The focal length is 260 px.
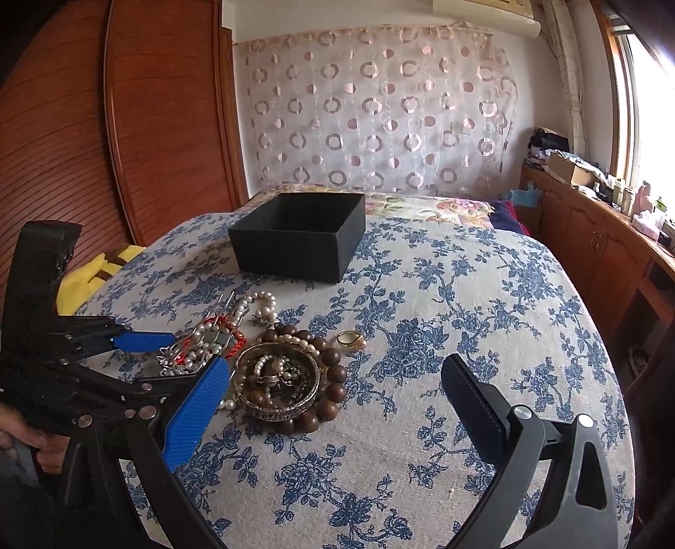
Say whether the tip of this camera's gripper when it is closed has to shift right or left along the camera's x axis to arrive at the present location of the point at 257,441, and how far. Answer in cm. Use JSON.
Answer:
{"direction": "left", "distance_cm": 5.1}

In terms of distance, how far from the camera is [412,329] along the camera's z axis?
0.21 metres

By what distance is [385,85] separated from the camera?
1548 millimetres

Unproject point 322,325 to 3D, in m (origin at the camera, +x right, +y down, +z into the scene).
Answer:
(-0.012, 0.035, 0.220)

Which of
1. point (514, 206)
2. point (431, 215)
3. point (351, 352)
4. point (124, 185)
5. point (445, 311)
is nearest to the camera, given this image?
point (351, 352)

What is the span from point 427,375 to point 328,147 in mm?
2169

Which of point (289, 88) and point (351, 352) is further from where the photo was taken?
point (289, 88)

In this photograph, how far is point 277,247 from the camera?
0.848 feet

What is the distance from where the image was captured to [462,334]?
0.648 feet

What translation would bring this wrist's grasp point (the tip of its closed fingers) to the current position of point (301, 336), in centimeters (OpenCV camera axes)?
(-2.7, 0.2, 6.1)

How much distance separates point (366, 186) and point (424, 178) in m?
0.50

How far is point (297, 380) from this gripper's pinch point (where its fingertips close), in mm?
52

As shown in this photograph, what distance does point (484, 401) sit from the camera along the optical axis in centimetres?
6.9

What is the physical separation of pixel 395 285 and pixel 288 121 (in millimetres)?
2196

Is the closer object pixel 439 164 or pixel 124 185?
pixel 124 185

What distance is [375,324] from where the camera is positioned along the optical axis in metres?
0.22

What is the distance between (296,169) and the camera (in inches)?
84.13

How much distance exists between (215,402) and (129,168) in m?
1.05

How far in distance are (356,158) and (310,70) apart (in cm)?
88.7

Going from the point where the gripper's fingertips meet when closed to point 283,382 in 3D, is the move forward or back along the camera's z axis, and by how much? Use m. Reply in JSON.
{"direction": "forward", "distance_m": 0.034}

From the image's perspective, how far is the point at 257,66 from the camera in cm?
160.4

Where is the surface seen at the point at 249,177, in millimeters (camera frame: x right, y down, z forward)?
(-833, -1037, 2263)

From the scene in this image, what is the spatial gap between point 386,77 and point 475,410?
2.21 m

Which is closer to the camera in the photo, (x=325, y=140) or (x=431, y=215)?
(x=431, y=215)

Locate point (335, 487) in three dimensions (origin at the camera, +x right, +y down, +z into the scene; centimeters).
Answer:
(0.0, 11.3, 11.3)

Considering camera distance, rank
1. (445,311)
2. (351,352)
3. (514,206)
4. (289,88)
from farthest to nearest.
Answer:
1. (289,88)
2. (514,206)
3. (445,311)
4. (351,352)

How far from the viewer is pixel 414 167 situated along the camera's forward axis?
1.90 m
